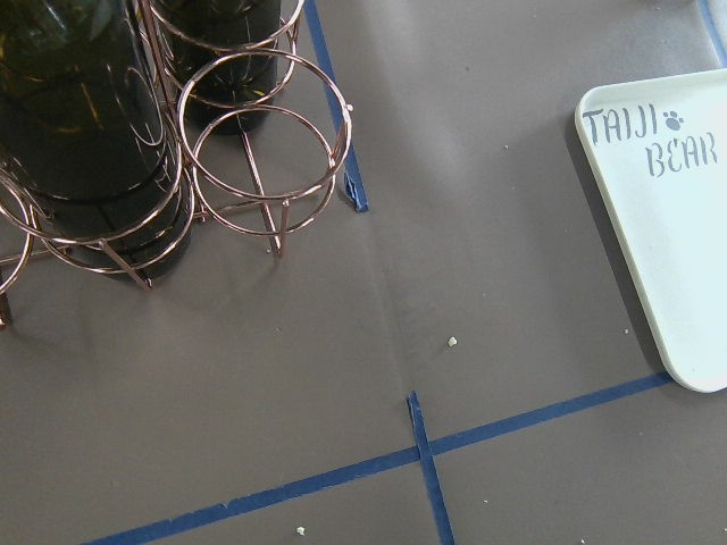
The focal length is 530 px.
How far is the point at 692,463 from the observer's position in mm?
404

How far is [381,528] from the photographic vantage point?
0.346 m

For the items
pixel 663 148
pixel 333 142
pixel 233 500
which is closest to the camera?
pixel 233 500

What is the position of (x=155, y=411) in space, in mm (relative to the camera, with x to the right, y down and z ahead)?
(-132, 86, 333)

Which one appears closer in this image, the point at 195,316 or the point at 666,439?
the point at 195,316

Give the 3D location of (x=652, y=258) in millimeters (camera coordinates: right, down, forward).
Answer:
(239, -14, 438)

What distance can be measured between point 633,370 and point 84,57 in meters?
0.412

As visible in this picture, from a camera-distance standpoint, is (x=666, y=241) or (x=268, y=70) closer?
(x=268, y=70)

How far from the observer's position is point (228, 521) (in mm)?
328

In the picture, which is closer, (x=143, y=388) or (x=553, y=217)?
(x=143, y=388)

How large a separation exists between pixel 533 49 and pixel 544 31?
25mm

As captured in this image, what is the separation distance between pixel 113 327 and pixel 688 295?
0.442 m

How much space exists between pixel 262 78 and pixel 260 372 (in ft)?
0.637

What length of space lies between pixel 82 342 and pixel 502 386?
11.29 inches

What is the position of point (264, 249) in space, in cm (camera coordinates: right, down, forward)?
(-7.0, -1.9, 37.2)

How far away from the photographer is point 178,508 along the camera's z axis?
32.4cm

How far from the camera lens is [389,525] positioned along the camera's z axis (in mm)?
348

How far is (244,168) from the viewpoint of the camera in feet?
1.254

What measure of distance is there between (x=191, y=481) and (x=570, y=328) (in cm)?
29.2

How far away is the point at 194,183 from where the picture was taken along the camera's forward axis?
1.025ft

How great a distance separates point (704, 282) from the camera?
17.47 inches

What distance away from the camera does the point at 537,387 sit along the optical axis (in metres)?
0.392

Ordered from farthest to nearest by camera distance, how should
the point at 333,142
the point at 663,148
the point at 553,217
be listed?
the point at 663,148 → the point at 553,217 → the point at 333,142
